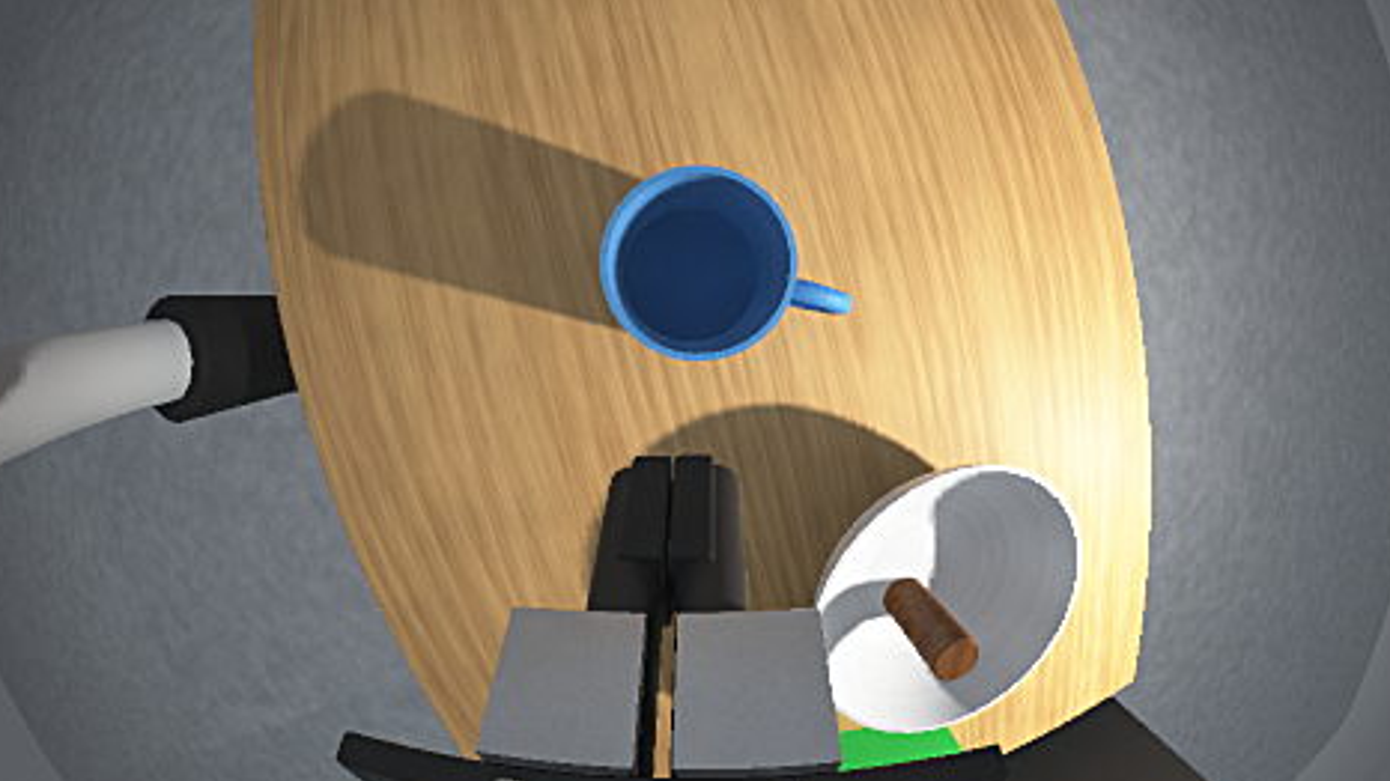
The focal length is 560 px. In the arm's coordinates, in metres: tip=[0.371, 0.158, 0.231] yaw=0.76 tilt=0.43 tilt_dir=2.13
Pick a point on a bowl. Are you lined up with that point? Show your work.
Bowl: pixel (973, 567)
Spot straight below the gripper: (669, 382)
Gap right in the picture ≈ 0.197 m
Gap up in the picture ≈ -0.136 m
Picture right, in the arm's axes = (cos(yaw), sin(yaw)) = (cos(0.76), sin(0.76)) = (0.725, 0.689)
Picture up, in the arm's axes = (-sin(yaw), cos(yaw)) = (-0.689, 0.725)
Move = gap right × picture right + gap up × picture up = 0.197 × (0.725, 0.689) + (-0.136) × (-0.689, 0.725) = (0.237, 0.037) m
New position = tip + move = (0.371, 0.158) + (0.237, 0.037) = (0.608, 0.195) m
Distance to move = √(0.237² + 0.037²) = 0.240 m
Lined up (within 0.02 m)? 0.240 ≥ 0.02, so no
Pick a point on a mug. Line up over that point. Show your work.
Mug: pixel (705, 263)
Spot straight below the gripper: (669, 382)
Gap right in the picture ≈ 0.022 m
Gap up in the picture ≈ 0.065 m
Picture right, in the arm's axes = (cos(yaw), sin(yaw)) = (cos(0.76), sin(0.76)) = (0.725, 0.689)
Picture up, in the arm's axes = (-sin(yaw), cos(yaw)) = (-0.689, 0.725)
Move = gap right × picture right + gap up × picture up = 0.022 × (0.725, 0.689) + 0.065 × (-0.689, 0.725) = (-0.029, 0.062) m
New position = tip + move = (0.371, 0.158) + (-0.029, 0.062) = (0.342, 0.220) m
Distance to move = √((-0.029)² + 0.062²) = 0.068 m
Lined up already (within 0.02 m)? 0.068 ≥ 0.02, so no
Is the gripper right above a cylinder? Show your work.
Cylinder: pixel (932, 630)
Spot straight below the gripper: (669, 382)
Gap right in the picture ≈ 0.136 m
Gap up in the picture ≈ -0.137 m
Picture right, in the arm's axes = (cos(yaw), sin(yaw)) = (cos(0.76), sin(0.76)) = (0.725, 0.689)
Picture up, in the arm's axes = (-sin(yaw), cos(yaw)) = (-0.689, 0.725)
Move = gap right × picture right + gap up × picture up = 0.136 × (0.725, 0.689) + (-0.137) × (-0.689, 0.725) = (0.193, -0.006) m
New position = tip + move = (0.371, 0.158) + (0.193, -0.006) = (0.564, 0.152) m
Distance to move = √(0.193² + (-0.006)²) = 0.193 m
Lined up (within 0.02 m)? 0.193 ≥ 0.02, so no
